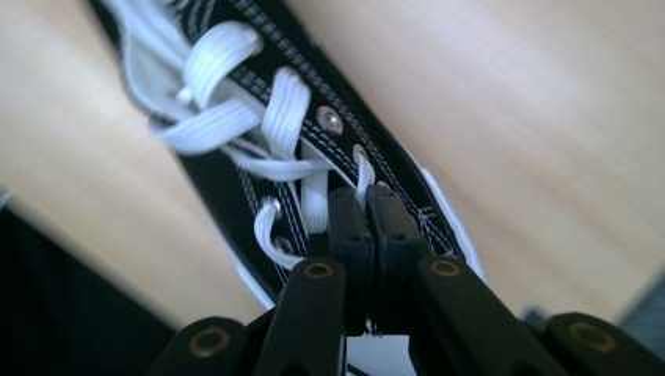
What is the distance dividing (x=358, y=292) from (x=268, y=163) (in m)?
0.06

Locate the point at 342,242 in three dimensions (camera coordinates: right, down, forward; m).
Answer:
(0.003, 0.013, 0.080)

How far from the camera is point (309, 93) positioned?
0.12m

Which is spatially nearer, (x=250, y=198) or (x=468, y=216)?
(x=250, y=198)

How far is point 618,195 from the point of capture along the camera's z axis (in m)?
0.18

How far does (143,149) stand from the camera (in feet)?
0.55

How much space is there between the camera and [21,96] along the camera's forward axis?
0.16 m

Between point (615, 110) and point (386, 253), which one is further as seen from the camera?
point (615, 110)

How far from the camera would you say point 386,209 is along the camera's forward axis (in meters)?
0.10

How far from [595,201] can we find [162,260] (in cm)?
22.9

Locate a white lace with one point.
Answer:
[361,169]

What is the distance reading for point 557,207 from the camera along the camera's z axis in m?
0.18

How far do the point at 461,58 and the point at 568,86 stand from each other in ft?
0.19

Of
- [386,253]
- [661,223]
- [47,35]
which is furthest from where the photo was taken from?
[661,223]

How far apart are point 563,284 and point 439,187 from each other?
8.9cm

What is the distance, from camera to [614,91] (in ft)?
0.58

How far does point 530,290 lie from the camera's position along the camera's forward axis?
0.602 ft

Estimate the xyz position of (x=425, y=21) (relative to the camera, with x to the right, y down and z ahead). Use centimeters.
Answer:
(4.7, -8.3, 17.0)
